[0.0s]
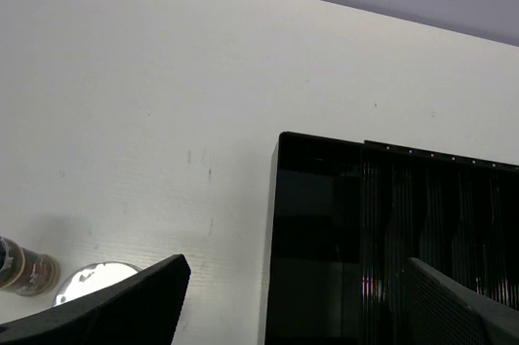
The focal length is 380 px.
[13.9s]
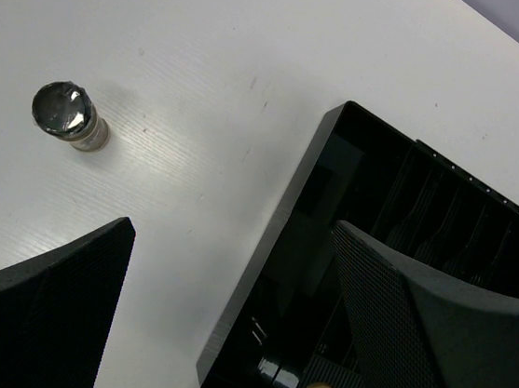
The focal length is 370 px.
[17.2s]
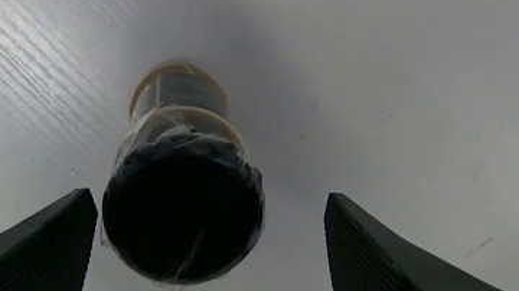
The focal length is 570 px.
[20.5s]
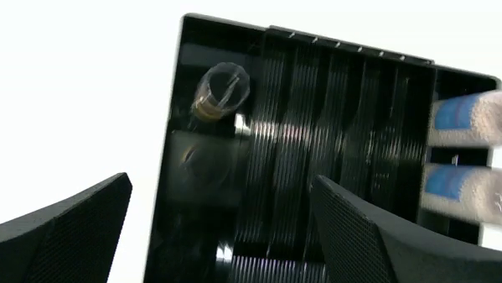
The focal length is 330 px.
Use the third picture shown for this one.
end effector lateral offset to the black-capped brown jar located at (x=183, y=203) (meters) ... left: 0.005
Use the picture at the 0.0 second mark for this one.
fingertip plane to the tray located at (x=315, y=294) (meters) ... 0.111
